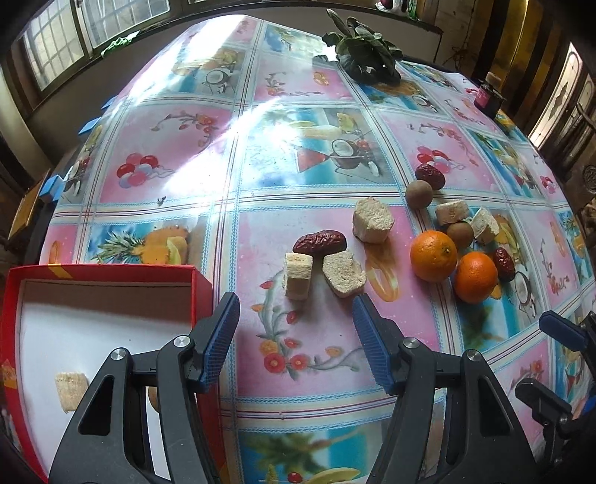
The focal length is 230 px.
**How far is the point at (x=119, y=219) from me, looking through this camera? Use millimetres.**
I'd estimate 162mm.

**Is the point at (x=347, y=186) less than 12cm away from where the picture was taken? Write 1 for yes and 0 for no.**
0

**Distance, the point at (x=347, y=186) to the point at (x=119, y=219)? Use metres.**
0.201m or so.

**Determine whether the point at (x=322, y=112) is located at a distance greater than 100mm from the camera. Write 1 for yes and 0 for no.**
1

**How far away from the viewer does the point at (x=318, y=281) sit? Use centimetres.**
I'd say 14.0cm.

